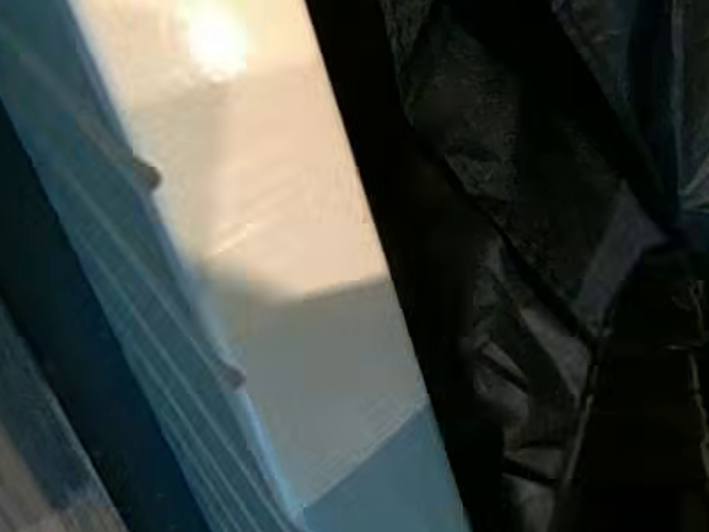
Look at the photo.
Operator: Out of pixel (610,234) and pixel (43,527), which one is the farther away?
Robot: Looks like pixel (43,527).
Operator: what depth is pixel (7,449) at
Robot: 56.2 centimeters, roughly.
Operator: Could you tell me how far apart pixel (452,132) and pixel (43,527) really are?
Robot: It's about 47.5 centimeters.
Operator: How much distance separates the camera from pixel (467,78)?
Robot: It's about 15.3 centimeters away.
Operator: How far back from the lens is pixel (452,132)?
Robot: The camera is 15.6 centimeters from pixel (452,132).
